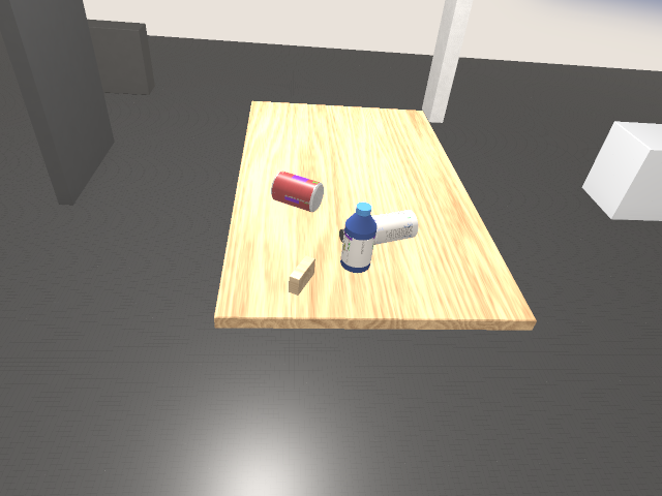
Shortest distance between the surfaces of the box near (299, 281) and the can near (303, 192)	0.189 metres
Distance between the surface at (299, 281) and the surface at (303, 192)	0.278 metres
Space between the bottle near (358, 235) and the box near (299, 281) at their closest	0.065 metres
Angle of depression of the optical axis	39 deg
